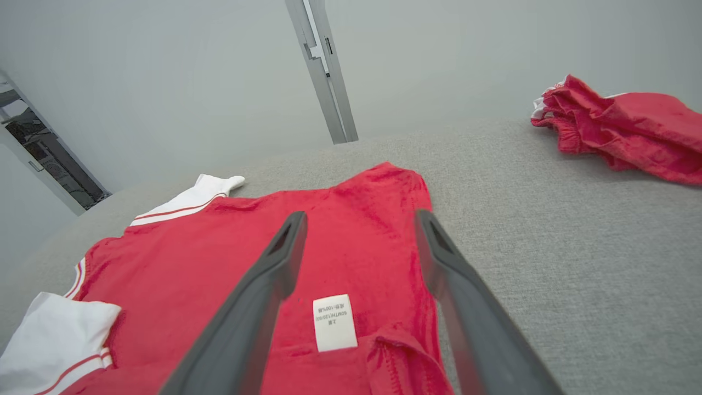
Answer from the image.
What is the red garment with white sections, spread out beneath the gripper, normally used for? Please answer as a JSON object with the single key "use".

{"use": "being worn as clothing"}

what depth is the garment seen at (219,258) at
(Unit: millimetres) Return JSON.

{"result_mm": 277}

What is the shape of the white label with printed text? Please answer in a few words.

Roughly rectangular

What distance separates the point at (225,222) from the garment seen at (219,258)? (Unit: millimetres) Return JSON.

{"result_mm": 59}

Let me know how far beyond the point at (269,270) the point at (60,225) sits along the viewing direction. (Unit: millimetres) Return JSON.

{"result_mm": 683}

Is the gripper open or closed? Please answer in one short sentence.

The gripper is open.

Give the depth of the red cloth seen at (620,126) relative to the camera. (Unit: millimetres) Return JSON.

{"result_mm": 222}

